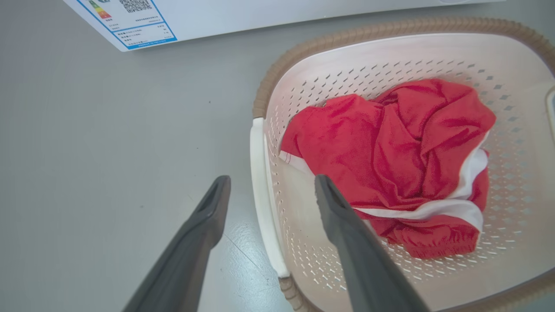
camera to point (478, 248) distance pls
Answer in cm. Digits only.
22
camera to the label sticker at (130, 21) distance pls
Answer in cm. Digits only.
24
camera to point (433, 176) distance pls
Answer in cm. Digits only.
23
camera to point (246, 261) distance pls
Answer in cm. Digits only.
29
camera to point (224, 301) distance pls
Answer in cm. Digits only.
29
